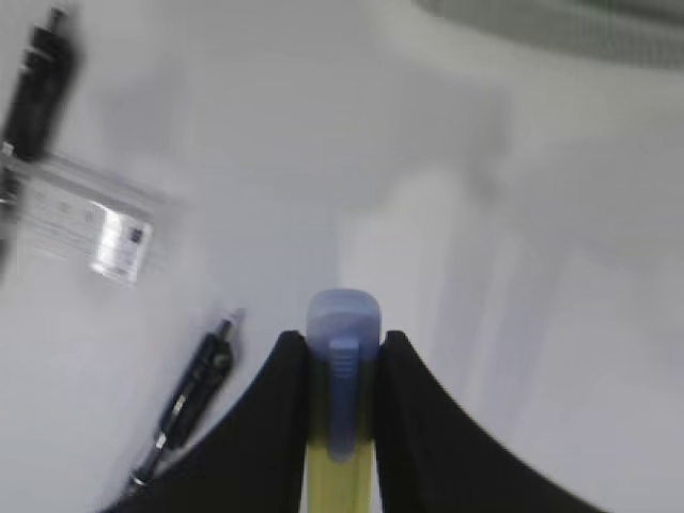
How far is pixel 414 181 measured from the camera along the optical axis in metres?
0.211

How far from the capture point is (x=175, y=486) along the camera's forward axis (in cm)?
6.4

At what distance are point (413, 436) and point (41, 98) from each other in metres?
0.196

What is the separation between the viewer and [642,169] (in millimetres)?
209

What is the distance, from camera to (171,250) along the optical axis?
0.217 meters

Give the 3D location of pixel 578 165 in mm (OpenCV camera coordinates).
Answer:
(93, -28, 209)

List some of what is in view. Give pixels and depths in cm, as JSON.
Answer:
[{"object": "pen", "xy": [185, 409], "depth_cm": 21.6}, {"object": "ruler", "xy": [86, 222], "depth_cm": 21.0}]

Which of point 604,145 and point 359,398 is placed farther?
point 604,145

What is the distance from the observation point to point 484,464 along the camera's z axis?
0.225 ft

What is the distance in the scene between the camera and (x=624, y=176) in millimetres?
209

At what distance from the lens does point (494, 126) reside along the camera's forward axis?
208 mm

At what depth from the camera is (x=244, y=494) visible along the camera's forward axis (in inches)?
2.43

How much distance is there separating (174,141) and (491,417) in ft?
0.571

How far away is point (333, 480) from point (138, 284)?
13.6cm

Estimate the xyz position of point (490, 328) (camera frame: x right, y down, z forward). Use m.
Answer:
(0.061, 0.039, 0.219)

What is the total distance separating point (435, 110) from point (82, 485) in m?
0.220

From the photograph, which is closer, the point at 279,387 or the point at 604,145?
the point at 279,387

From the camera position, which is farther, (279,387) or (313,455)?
(313,455)
